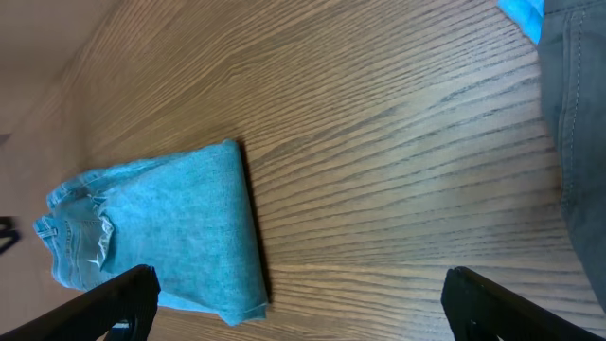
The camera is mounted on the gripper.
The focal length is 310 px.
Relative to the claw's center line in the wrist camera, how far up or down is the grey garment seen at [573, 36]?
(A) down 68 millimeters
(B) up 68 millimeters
(B)
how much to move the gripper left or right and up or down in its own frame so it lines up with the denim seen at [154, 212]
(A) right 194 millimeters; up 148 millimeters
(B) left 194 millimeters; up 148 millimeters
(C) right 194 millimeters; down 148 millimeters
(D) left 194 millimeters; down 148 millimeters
(D)
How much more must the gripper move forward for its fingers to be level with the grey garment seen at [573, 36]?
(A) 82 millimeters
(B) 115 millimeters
(A)
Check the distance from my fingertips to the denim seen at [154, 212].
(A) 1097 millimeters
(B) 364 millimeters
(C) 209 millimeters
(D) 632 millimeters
(B)
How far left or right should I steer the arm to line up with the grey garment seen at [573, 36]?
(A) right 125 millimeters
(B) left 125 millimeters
(A)
